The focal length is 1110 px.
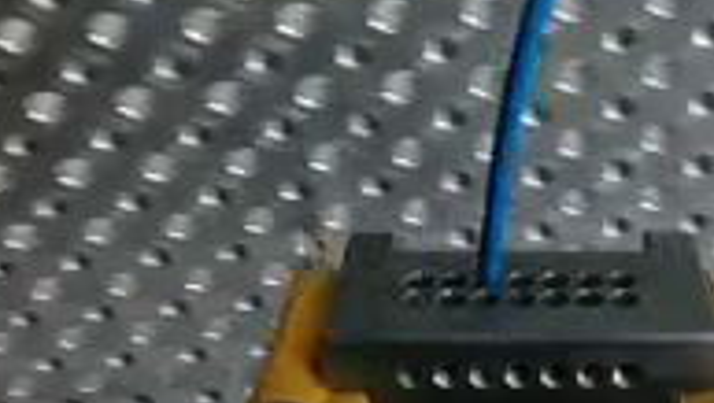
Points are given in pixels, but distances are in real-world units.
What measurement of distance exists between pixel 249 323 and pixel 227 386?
29 mm

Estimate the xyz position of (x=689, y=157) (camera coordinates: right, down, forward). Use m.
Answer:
(0.081, -0.011, 0.264)

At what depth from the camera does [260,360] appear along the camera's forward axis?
32.7 centimetres

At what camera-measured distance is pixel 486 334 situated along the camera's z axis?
0.379ft

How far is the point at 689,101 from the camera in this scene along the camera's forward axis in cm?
25.2

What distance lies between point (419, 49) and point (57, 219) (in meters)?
0.10

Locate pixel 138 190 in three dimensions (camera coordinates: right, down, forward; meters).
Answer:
(-0.053, -0.003, 0.282)

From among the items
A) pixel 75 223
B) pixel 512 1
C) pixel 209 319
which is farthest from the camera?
pixel 209 319

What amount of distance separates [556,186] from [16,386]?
17.1 cm

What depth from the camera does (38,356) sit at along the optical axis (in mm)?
331

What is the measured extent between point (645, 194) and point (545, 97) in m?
0.04

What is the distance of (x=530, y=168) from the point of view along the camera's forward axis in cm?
27.0

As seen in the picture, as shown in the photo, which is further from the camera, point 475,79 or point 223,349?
point 223,349

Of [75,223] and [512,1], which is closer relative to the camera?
[512,1]

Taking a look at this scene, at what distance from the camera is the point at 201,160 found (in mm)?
273

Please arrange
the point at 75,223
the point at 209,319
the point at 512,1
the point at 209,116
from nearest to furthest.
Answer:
the point at 512,1, the point at 209,116, the point at 75,223, the point at 209,319

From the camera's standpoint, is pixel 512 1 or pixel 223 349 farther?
pixel 223 349

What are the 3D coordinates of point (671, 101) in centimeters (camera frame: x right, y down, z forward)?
(7.3, -2.3, 25.2)

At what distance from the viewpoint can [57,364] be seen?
332 mm

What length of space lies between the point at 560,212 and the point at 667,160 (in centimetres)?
3.1

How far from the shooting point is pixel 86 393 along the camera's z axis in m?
0.34

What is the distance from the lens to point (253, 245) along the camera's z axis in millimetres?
294

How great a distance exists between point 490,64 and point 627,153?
43mm
